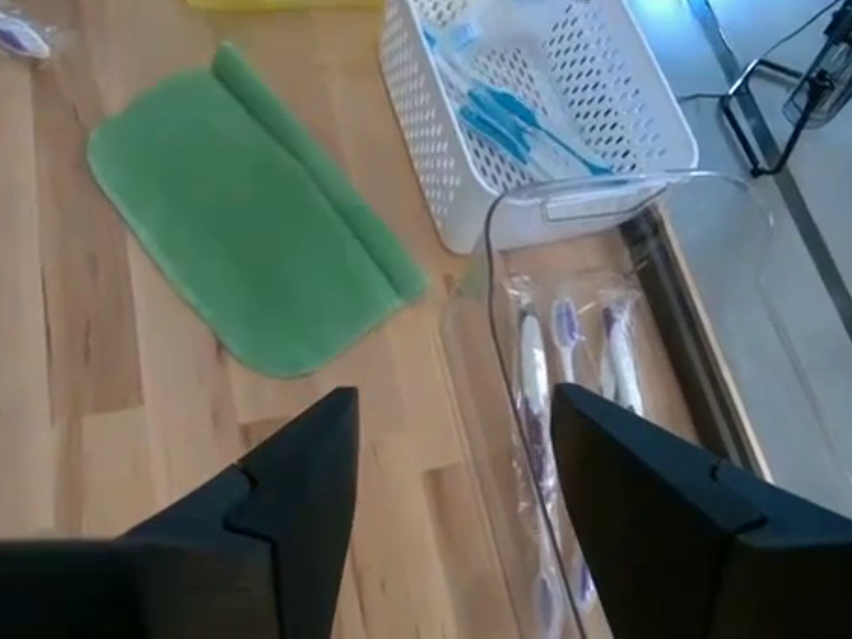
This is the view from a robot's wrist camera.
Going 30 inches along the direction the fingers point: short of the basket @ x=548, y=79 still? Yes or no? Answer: No
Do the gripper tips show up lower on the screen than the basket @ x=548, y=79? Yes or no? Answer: Yes
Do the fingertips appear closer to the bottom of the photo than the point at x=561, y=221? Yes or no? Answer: Yes
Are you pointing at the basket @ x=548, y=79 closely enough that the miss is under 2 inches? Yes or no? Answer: No
